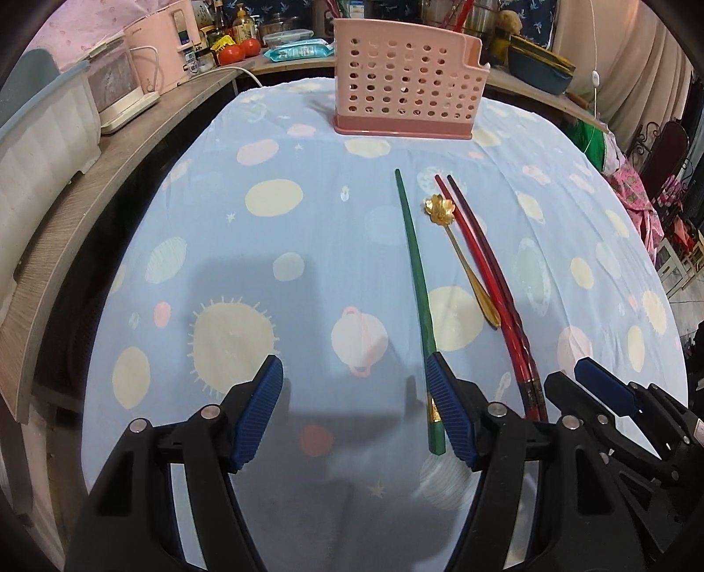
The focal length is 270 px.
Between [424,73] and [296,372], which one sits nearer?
[296,372]

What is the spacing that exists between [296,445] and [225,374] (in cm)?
6.3

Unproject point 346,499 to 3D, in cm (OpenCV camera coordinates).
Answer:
(-0.3, 11.9, 11.6)

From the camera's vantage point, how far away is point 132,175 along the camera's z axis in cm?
24.6

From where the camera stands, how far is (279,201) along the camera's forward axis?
22.5 centimetres

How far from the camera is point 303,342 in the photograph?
0.164 m

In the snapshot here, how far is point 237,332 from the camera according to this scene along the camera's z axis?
0.542 feet

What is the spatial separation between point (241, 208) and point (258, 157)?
82 millimetres

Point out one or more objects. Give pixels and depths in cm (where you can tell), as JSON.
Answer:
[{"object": "pink perforated utensil holder", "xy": [405, 83], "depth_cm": 23.5}, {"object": "green chopstick", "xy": [419, 281], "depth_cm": 18.6}, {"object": "gold flower-bowl spoon", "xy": [462, 260], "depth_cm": 19.6}, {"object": "dark red chopstick", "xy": [489, 286], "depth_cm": 18.4}, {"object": "wooden shelf", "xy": [88, 185]}]

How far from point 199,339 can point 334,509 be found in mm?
138

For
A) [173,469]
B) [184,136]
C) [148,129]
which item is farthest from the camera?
[184,136]

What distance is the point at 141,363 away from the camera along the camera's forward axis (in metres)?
0.149

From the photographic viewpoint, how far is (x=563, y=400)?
0.349 feet

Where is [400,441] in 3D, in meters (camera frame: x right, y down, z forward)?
(0.027, 0.088, 0.134)

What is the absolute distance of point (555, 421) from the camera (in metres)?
0.130

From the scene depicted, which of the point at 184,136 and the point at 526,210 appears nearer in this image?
the point at 526,210

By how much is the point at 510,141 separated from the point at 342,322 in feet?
1.203

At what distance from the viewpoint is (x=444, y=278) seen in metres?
0.188
